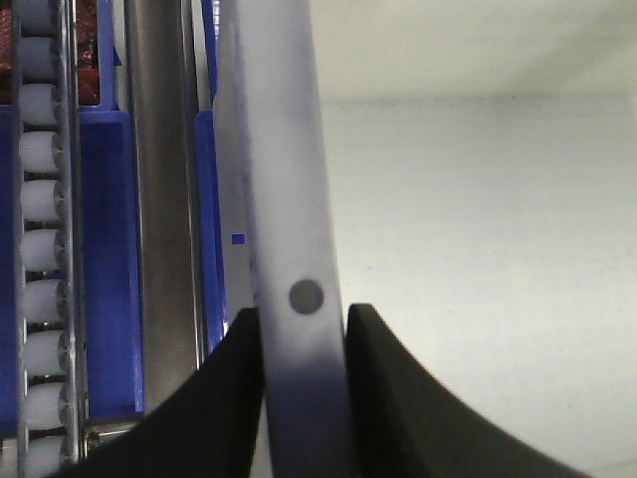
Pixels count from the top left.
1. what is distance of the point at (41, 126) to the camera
36.2 centimeters
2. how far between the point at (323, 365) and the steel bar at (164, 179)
27.1 centimeters
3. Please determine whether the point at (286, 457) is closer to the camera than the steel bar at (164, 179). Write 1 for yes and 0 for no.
1
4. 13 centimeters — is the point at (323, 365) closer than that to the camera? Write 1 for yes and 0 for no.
1
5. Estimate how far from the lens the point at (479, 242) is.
33.0 centimeters
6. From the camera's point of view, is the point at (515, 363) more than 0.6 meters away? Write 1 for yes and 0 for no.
0
